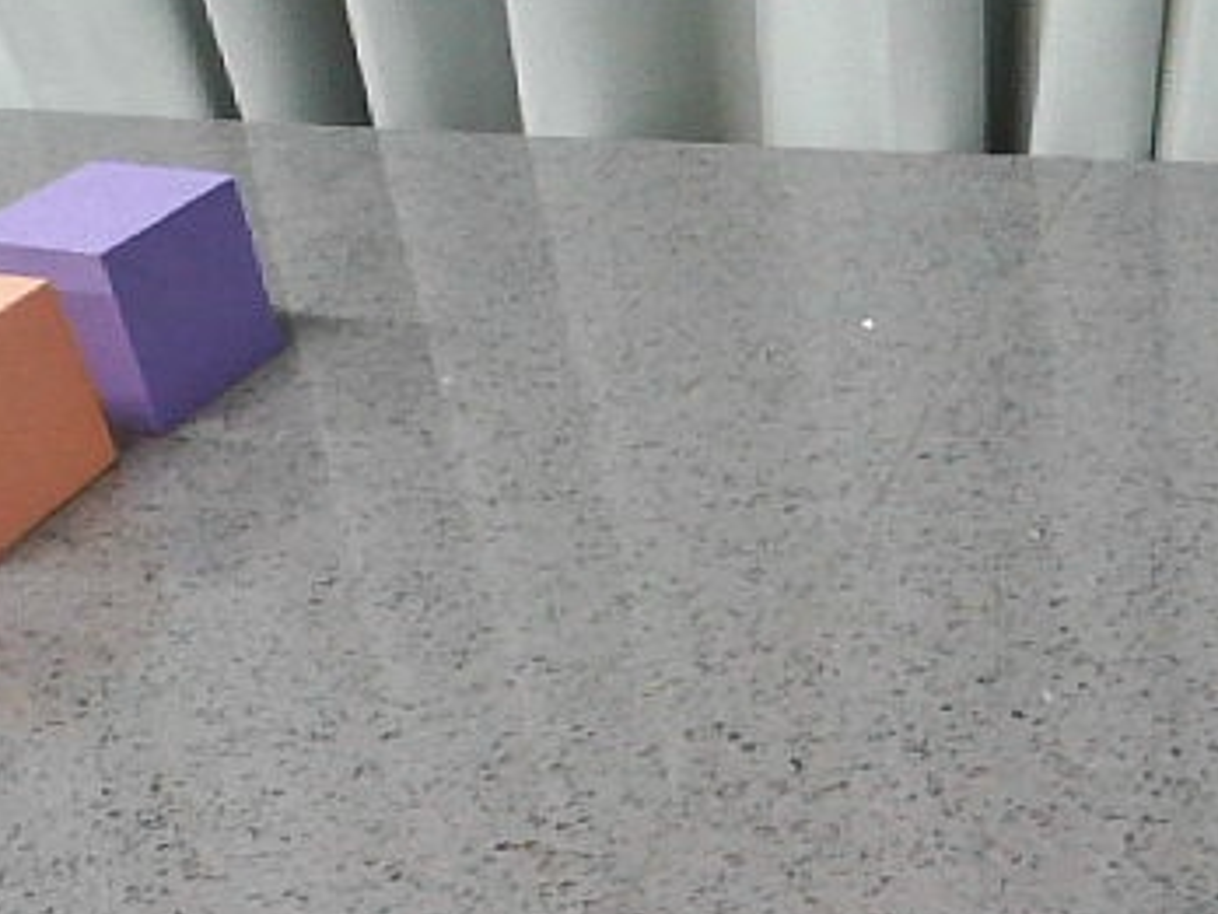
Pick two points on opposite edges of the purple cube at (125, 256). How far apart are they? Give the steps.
Physical span: about 8.2 cm
Edge pixels: (64, 175), (224, 388)
Apparent span = sqrt((224 - 64)^2 + (388 - 175)^2) = 266 px
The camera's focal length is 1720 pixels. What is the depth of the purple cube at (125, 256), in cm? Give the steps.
Depth = focal length * physical span / apparent span = 1720 * 8.2 / 266 = 53.0 cm
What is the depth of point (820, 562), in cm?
43.0
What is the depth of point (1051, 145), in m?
0.623
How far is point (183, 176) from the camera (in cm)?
53.4
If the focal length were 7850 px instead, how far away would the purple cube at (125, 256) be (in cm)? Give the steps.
Depth = focal length * physical span / apparent span = 7850 * 8.2 / 266 = 242.0 cm
